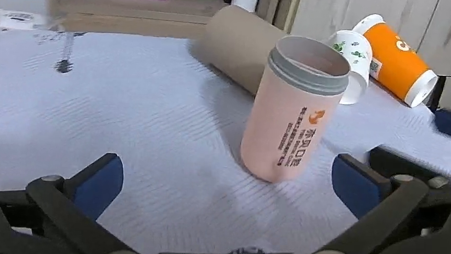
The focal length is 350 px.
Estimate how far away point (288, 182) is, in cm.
29.7
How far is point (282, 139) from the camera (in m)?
0.256
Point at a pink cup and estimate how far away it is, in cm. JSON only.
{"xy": [290, 110], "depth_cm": 24.3}
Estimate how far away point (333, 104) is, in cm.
24.2
